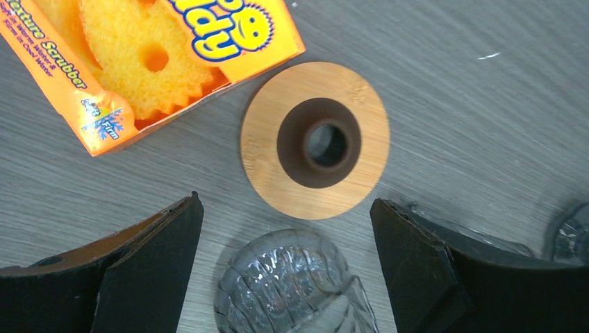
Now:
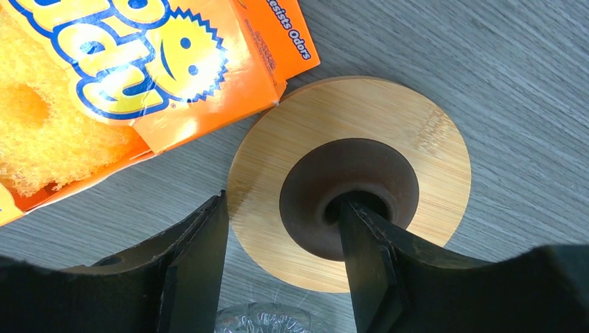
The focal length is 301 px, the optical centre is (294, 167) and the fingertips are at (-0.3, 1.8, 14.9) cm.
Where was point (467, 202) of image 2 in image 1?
[390, 135]
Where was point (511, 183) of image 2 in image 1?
[420, 123]
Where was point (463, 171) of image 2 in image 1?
[381, 114]
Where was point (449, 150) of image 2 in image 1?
[371, 101]
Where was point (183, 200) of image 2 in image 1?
[218, 151]
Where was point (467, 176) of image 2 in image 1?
[384, 117]
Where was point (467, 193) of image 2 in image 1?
[388, 128]
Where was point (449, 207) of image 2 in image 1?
[378, 139]
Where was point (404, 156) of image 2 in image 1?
[346, 106]
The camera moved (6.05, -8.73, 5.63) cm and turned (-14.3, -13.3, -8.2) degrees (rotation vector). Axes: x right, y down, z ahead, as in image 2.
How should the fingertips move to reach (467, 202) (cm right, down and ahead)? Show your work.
Match in image 1: (390, 135)
Lens distortion: small
Corrected for the turn = (390, 135) rotated by (14.3, 13.3, 8.2) degrees = (494, 69)
Parallax in y = 69 - 202 = -133 px
Pixels from centre = 69 - 167 = -98 px
Depth = (focal length * move down - pixels from centre * move ahead) / parallax = (301 * (-8.73) - (-98) * 5.63) / (-133) = (-2627.73 - (-551.74)) / (-133) = -2075.99 / (-133) = 15.6 cm
Right of the camera = (x - centre x) * depth / focal length = (467 - 294) * 15.6 / 301 = 9.0 cm
Down from the camera = (y - centre y) * depth / focal length = (202 - 167) * 15.6 / 301 = 1.8 cm
From the fingertips = (right, down, depth) - fingertips = (9.0, 1.8, 15.6) - (-0.3, 1.8, 14.9) = (9.3, 0.0, 0.7) cm
Between the fingers? no
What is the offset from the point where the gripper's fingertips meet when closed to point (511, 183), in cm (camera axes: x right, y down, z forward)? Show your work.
Match in image 1: (420, 123)
Lens distortion: small
Corrected for the turn = (420, 123) rotated by (14.3, 13.3, 8.2) degrees = (539, 58)
Parallax in y = 58 - 183 = -125 px
Pixels from centre = 58 - 167 = -109 px
Depth = (focal length * move down - pixels from centre * move ahead) / parallax = (301 * (-8.73) - (-109) * 5.63) / (-125) = (-2627.73 - (-613.67)) / (-125) = -2014.06 / (-125) = 16.1 cm
Right of the camera = (x - centre x) * depth / focal length = (511 - 294) * 16.1 / 301 = 11.6 cm
Down from the camera = (y - centre y) * depth / focal length = (183 - 167) * 16.1 / 301 = 0.9 cm
From the fingertips = (right, down, depth) - fingertips = (11.6, 0.9, 16.1) - (-0.3, 1.8, 14.9) = (11.9, -0.9, 1.2) cm
Between the fingers? no
